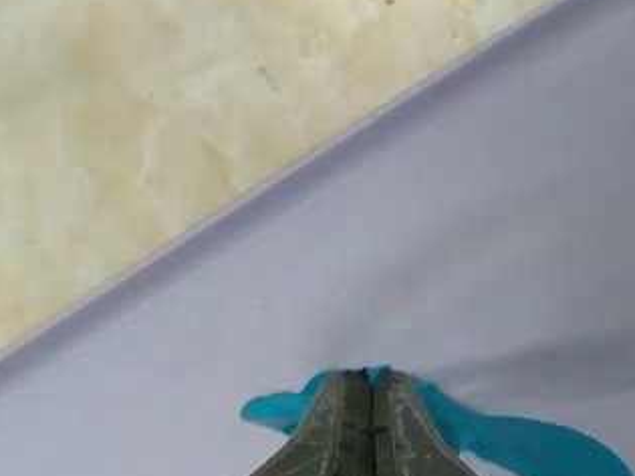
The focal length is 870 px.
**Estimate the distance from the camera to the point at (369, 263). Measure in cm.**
26.5 centimeters.

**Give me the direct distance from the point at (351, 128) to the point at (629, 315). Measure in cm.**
9.7 centimeters.

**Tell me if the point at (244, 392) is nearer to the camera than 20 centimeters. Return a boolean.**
False

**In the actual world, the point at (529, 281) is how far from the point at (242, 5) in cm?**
12.6 centimeters.

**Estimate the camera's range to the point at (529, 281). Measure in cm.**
24.9 centimeters.

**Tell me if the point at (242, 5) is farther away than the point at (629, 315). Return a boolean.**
True

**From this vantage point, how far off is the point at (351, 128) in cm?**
26.0 centimeters.

